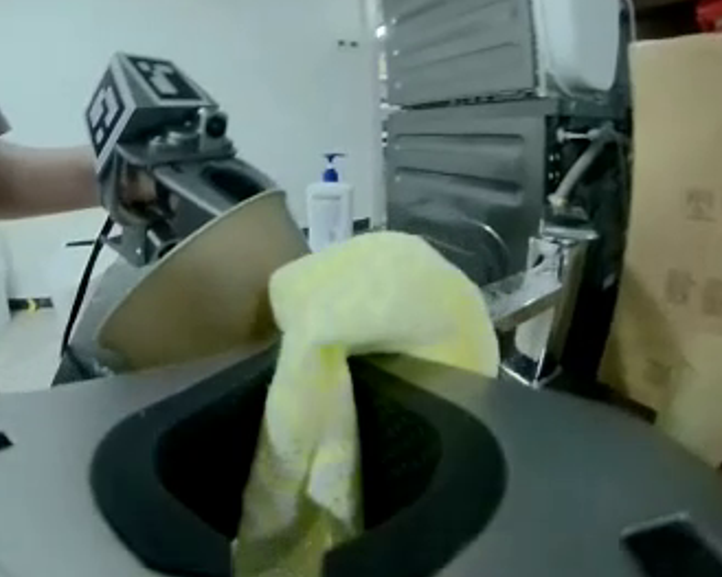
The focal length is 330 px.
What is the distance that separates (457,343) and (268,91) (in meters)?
2.30

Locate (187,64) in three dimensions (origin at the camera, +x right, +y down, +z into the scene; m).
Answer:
(-1.086, -1.358, 1.560)

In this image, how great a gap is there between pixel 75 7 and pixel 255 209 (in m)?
2.47

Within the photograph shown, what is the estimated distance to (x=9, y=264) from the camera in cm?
149.9

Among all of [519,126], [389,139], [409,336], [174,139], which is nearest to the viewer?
[409,336]

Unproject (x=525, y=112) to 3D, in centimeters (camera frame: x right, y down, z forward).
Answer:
(32.1, -30.2, 53.9)

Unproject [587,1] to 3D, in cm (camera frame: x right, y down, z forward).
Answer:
(47.6, -50.0, 43.2)

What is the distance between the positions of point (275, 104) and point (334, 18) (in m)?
0.83

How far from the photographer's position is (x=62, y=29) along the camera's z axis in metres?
1.07

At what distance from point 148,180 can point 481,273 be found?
2.351ft

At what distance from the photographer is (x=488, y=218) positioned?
700 millimetres

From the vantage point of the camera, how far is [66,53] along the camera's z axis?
3.804 ft

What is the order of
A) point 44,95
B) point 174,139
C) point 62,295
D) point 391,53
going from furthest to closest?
1. point 62,295
2. point 44,95
3. point 391,53
4. point 174,139

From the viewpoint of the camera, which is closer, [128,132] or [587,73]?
[128,132]

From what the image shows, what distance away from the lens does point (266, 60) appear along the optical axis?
1782 mm

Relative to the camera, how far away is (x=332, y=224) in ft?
1.99

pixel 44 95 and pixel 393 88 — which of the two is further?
pixel 44 95

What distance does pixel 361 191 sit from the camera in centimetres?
253.0

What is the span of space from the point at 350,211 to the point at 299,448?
1.801 ft

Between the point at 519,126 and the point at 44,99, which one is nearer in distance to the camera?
the point at 519,126

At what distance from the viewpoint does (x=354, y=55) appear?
2.05m

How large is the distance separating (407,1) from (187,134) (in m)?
0.81

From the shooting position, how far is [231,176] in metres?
0.21
